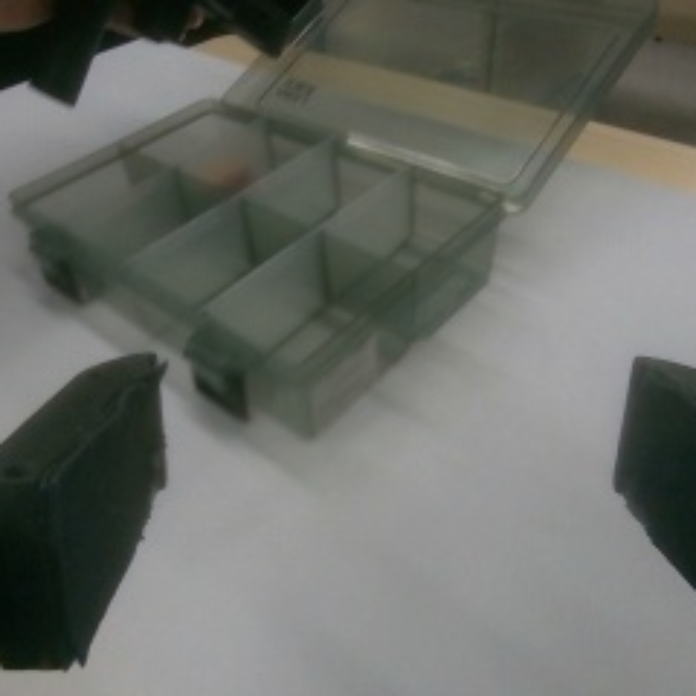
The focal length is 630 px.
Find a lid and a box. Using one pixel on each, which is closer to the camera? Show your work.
Lid: pixel (520, 68), depth ~ 30.4 cm
Box: pixel (279, 224), depth ~ 27.2 cm
Compare the depths: 27.2 < 30.4
Answer: box
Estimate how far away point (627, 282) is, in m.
0.286
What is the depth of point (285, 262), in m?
0.244
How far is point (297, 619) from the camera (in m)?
0.185
